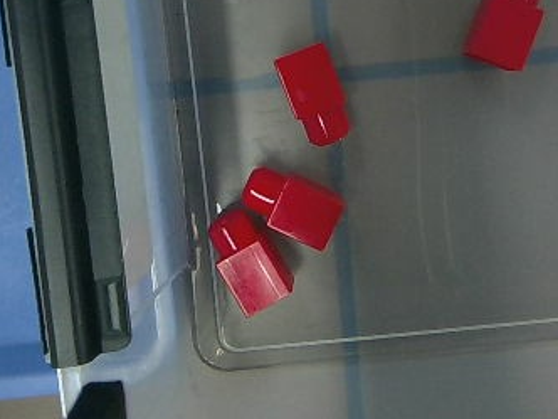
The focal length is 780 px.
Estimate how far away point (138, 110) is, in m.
0.414
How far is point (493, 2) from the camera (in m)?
0.440
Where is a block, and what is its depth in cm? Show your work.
Pixel: (311, 91)
Edge pixels: (297, 49), (335, 143)
Size in the image = √((335 − 297)² + (143 − 49)²) = 101 px
Actual size ≈ 5.8 cm
Distance from the camera = focal length × actual size ÷ size in the image = 780 × 5.8 ÷ 101 = 44.8 cm
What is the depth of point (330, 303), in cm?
48.6
